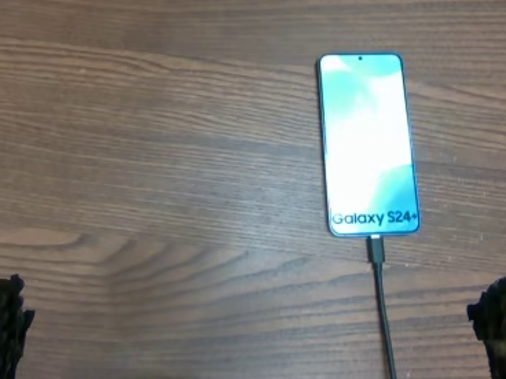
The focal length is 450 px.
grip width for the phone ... 7.5 cm
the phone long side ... 15.6 cm
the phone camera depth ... 36.9 cm
